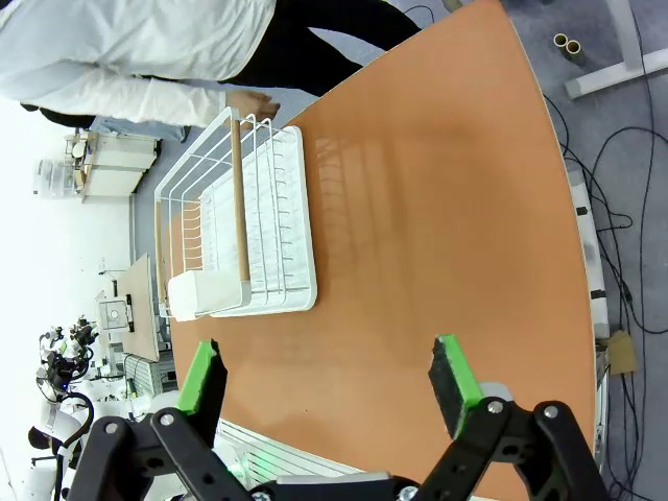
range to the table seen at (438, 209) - 43 centimetres
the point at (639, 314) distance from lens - 82 centimetres
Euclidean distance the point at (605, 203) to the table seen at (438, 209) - 83 centimetres
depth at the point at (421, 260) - 45 centimetres
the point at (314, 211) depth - 60 centimetres
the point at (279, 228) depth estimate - 61 centimetres
